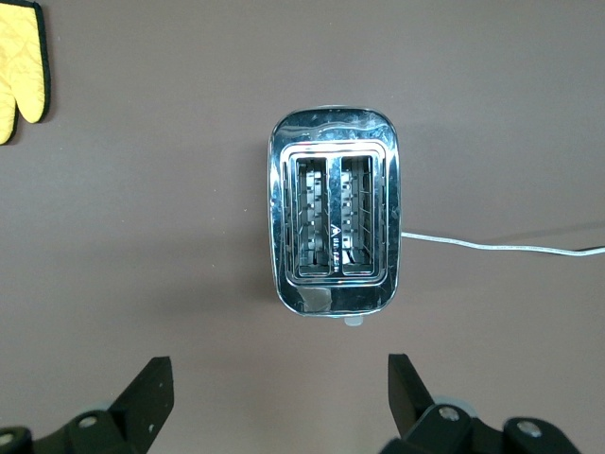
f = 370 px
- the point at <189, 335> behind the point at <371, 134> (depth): 9.1 inches
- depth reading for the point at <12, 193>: 24.3 inches
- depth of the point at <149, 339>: 25.5 inches
